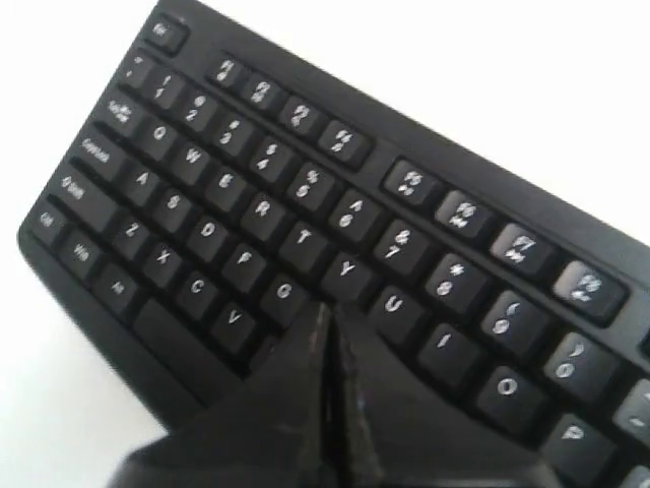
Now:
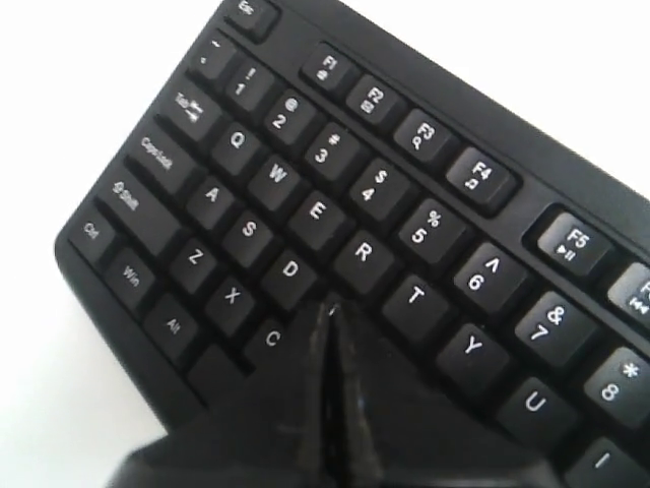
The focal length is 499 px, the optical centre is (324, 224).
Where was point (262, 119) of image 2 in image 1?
[178, 115]
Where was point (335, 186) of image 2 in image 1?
[236, 160]
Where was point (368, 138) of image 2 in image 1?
[259, 121]
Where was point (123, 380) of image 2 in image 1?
[82, 344]
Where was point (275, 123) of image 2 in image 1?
[188, 117]
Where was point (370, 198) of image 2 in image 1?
[261, 166]
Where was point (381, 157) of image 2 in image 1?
[269, 134]
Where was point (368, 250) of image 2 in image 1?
[262, 206]
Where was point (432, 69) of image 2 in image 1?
[301, 64]
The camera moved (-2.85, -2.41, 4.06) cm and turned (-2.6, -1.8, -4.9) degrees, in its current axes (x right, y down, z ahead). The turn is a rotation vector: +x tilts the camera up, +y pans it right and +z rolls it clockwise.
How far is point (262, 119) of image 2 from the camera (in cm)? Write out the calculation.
Match in image 1: (178, 115)
Lens distortion: small
Without the rotation = (178, 115) rotated by (2.6, 1.8, 4.9) degrees = (204, 81)
Shift in x = 204 − 262 = -58 px
Pixels from centre = 204 − 324 = -120 px
Depth = (focal length × move right − pixels from centre × move ahead) ÷ shift = (499 × (-2.85) − (-120) × 4.06) ÷ (-58) = (-1422.15 − (-487.2)) ÷ (-58) = -934.95 ÷ (-58) = 16.1 cm
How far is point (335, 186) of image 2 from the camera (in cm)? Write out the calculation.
Match in image 1: (236, 160)
Lens distortion: small
Without the rotation = (236, 160) rotated by (2.6, 1.8, 4.9) degrees = (258, 131)
Shift in x = 258 − 335 = -77 px
Pixels from centre = 258 − 324 = -66 px
Depth = (focal length × move right − pixels from centre × move ahead) ÷ shift = (499 × (-2.85) − (-66) × 4.06) ÷ (-77) = (-1422.15 − (-267.96)) ÷ (-77) = -1154.19 ÷ (-77) = 15.0 cm
